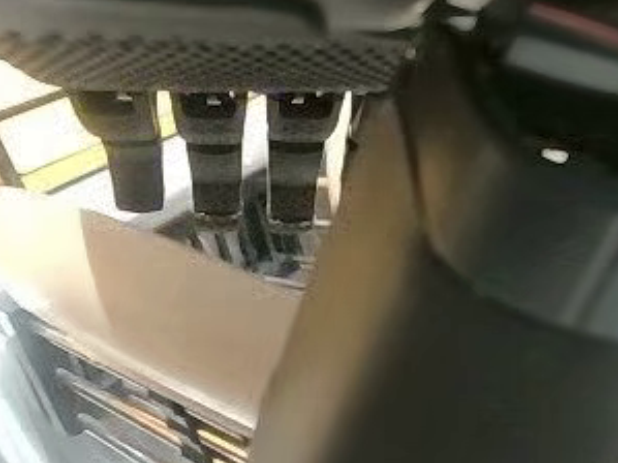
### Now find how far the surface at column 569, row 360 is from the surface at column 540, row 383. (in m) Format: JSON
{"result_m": 0.003}

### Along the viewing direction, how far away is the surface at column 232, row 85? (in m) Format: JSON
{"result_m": 0.083}

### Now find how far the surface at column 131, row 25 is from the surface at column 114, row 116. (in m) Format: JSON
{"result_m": 0.054}

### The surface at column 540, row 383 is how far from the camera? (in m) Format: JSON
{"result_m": 0.057}

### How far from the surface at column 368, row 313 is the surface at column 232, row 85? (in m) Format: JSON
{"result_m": 0.038}

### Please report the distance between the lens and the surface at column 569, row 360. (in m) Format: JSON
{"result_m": 0.056}

